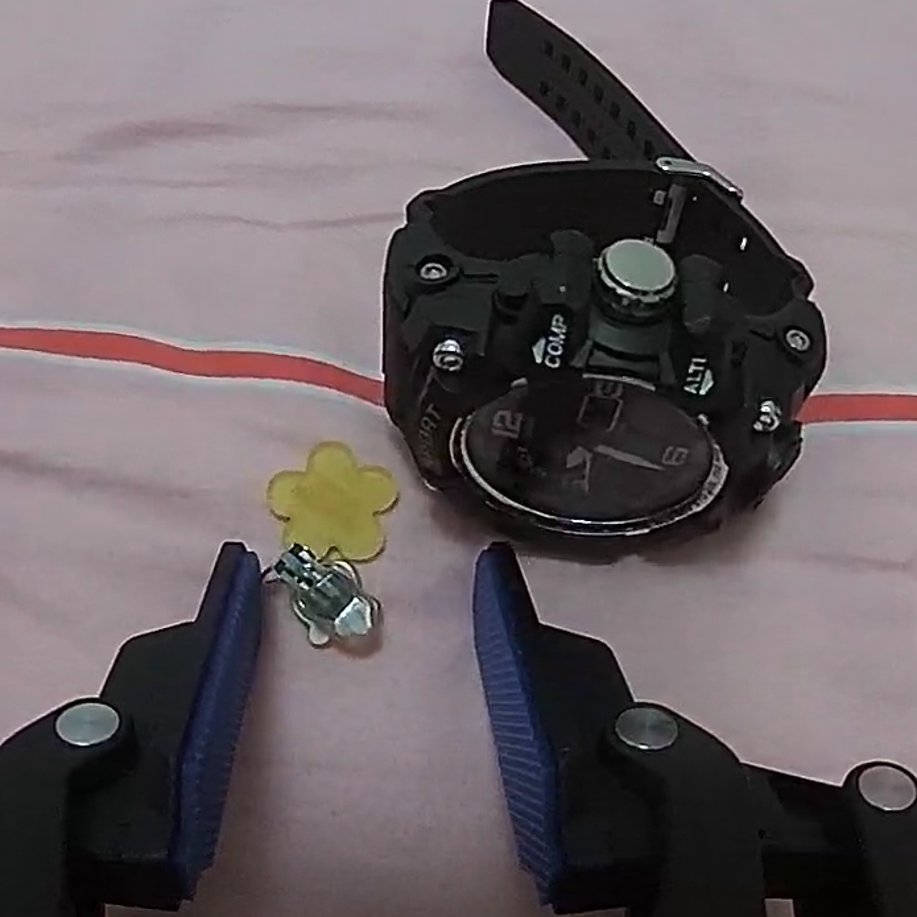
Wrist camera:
With the small yellow flower charm as reference, choose right or left: where is the black wristwatch in the image?
(1) left
(2) right

2

The black wristwatch doesn't move. Which direction in the frame, up or down, does the small yellow flower charm have to travel to reach it?
(1) up
(2) down

1

Is the small yellow flower charm narrow enough relative to a 2 in gripper opening?
(1) Yes
(2) No

1

